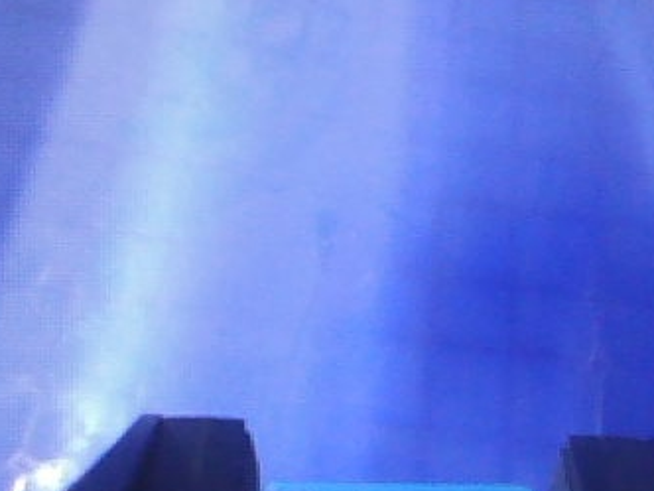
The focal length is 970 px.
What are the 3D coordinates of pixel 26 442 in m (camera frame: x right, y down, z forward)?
(-0.095, 0.063, 0.313)

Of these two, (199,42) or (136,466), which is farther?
(199,42)

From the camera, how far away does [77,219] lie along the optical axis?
1.165 ft

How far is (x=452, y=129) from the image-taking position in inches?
15.60

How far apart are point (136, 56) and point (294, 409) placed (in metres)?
0.16

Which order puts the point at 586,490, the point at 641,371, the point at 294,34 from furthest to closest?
the point at 294,34 → the point at 641,371 → the point at 586,490

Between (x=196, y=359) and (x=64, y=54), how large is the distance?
0.459 ft

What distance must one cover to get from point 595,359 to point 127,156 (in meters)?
0.19

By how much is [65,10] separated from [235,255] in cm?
12.9

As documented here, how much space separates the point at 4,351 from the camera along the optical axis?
1.074 ft

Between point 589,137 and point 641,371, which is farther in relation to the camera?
point 589,137

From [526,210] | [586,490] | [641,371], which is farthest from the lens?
[526,210]

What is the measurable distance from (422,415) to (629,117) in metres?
0.17

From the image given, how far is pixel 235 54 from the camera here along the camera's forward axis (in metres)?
0.40

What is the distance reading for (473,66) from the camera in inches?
16.33

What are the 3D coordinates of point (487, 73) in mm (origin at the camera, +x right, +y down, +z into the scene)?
(68, -73, 413)

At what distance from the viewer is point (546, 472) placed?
325 millimetres

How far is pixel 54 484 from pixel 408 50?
22.5 cm

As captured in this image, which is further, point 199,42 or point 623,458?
point 199,42

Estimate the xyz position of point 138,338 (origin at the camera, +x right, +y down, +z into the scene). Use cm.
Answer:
(-6.4, 3.2, 33.4)

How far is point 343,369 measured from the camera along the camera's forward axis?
13.27 inches

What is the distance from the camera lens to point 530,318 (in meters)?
0.35

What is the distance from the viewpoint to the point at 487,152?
0.39 meters
